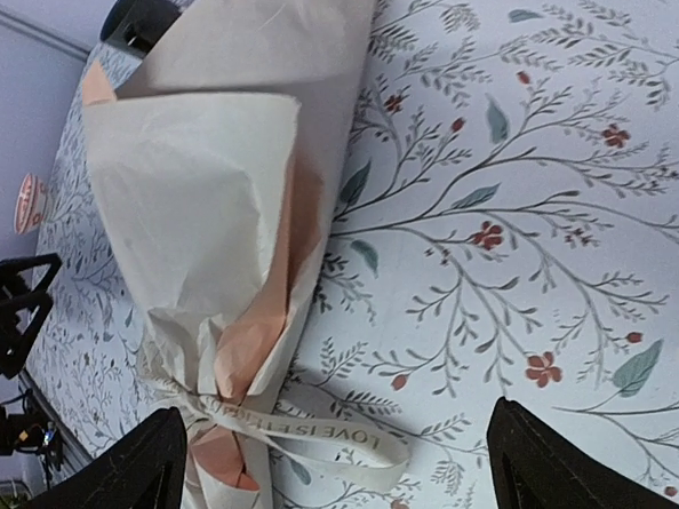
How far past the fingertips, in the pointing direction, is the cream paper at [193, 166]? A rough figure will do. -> Around 15 cm to go.
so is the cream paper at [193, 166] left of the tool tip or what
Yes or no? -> Yes
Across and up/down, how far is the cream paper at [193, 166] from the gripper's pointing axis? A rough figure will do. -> The gripper should go 8 cm to the left and 3 cm up.
